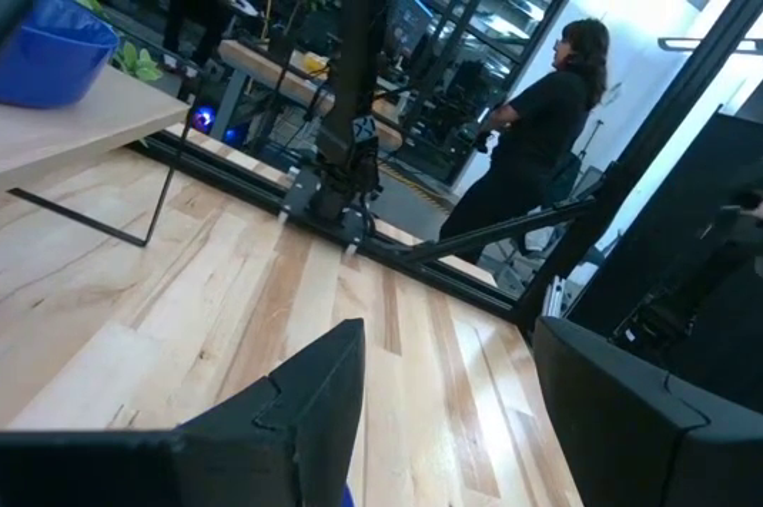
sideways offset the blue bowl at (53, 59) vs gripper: Left 206 millimeters.
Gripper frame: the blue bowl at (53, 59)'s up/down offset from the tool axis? Up 74 millimeters.
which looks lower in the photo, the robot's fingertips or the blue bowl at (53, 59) The robot's fingertips.
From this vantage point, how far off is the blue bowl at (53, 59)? 249 millimeters.
